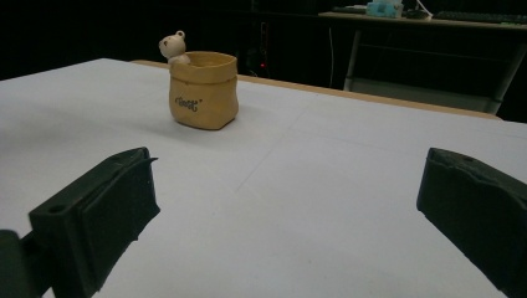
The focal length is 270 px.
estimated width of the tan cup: 77 millimeters
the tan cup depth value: 300 millimeters
